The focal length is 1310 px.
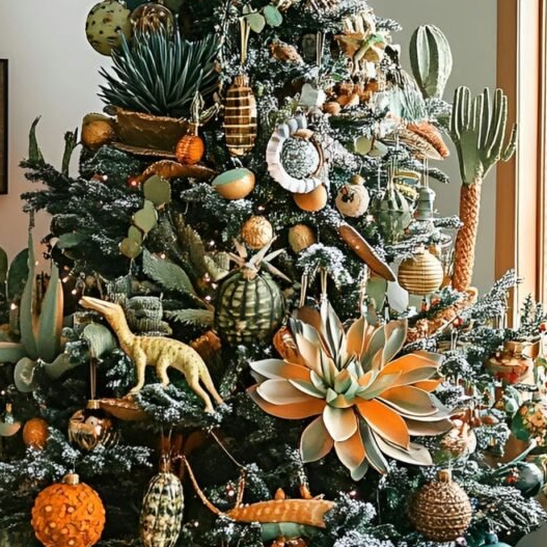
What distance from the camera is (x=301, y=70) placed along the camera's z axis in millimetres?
2652

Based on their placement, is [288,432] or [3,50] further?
[3,50]

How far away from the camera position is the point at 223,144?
2.63m

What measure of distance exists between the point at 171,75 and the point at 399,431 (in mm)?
833

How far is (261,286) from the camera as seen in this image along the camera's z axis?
2533 mm

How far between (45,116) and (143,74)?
74cm

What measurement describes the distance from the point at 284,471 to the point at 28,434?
0.51 meters

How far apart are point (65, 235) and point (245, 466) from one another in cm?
60

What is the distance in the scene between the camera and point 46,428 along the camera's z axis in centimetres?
260

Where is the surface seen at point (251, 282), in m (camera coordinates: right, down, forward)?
(-0.04, 0.02, 2.53)

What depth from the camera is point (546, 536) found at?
334 cm

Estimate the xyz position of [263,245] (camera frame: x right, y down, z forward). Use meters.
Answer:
(-0.02, -0.05, 2.55)

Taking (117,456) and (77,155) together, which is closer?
(117,456)

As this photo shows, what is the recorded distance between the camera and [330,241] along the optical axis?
2.67m

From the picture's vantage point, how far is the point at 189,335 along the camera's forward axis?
2682 millimetres

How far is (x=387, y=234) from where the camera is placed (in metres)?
2.69

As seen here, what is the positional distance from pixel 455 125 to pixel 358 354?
72cm

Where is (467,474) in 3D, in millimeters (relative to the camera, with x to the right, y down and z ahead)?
(416, 432, 2818)

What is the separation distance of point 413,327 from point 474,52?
98cm

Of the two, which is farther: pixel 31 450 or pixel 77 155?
pixel 77 155

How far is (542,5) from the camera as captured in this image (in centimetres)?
332
